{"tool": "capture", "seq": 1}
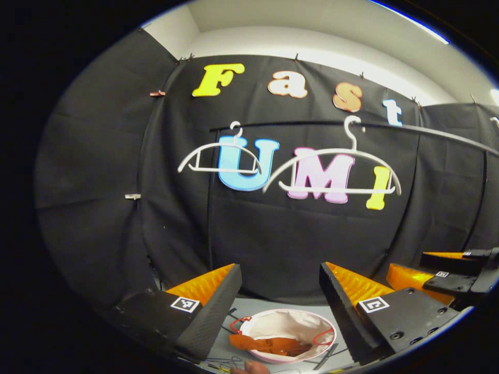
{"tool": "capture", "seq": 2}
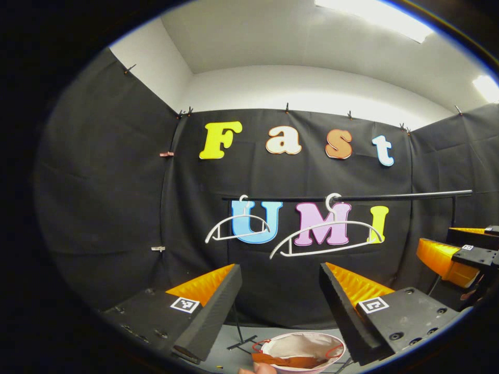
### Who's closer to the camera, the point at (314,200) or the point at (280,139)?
The point at (314,200)

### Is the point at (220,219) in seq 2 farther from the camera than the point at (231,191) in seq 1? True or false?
True

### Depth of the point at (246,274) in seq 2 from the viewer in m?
0.912 m

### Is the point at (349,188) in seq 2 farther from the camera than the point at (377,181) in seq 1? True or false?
True

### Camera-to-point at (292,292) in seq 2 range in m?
0.849 m

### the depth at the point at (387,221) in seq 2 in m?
0.826 m

